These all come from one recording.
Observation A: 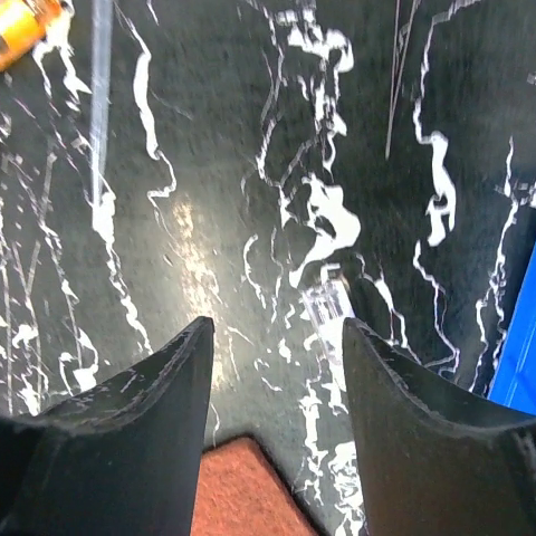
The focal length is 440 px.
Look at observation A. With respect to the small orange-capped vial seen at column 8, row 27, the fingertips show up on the right side of the frame.
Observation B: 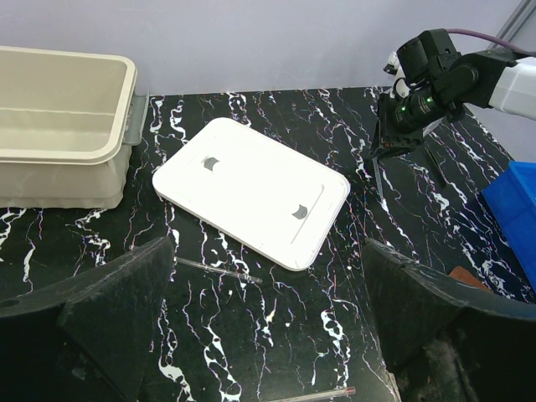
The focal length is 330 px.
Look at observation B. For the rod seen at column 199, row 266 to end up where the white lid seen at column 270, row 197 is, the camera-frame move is 0.104 meters right, 0.102 meters up and 0.087 meters forward.
